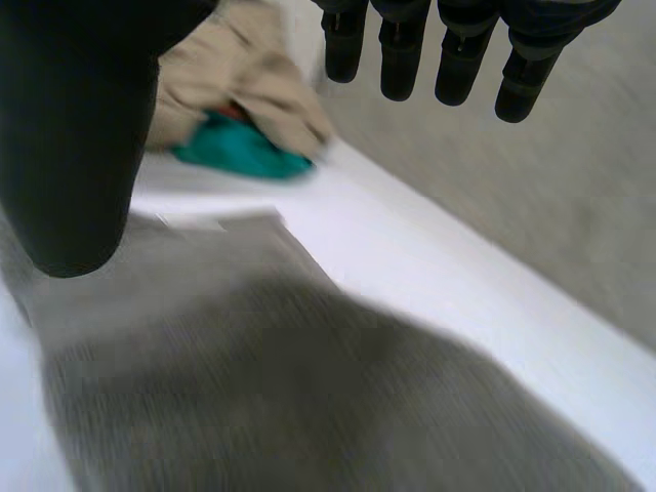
Q: Guess how far point (600,152) is from the lens. [inches]
A: Roughly 20.1 inches from the viewpoint.
Q: Camera distance of point (178,109), in inches?
A: Around 17.1 inches.
Q: So how far is point (159,155) from point (178,109), in inches?
A: It's about 2.3 inches.
Q: Depth to point (549,370), please. [inches]
A: Looks like 14.4 inches.
Q: In three-dimensional space, how far apart are point (549,370) and point (212,46), in inches?
A: Around 20.6 inches, point to point.
Q: which one is more distant point (212,46) or point (303,83)
A: Point (303,83) is more distant.
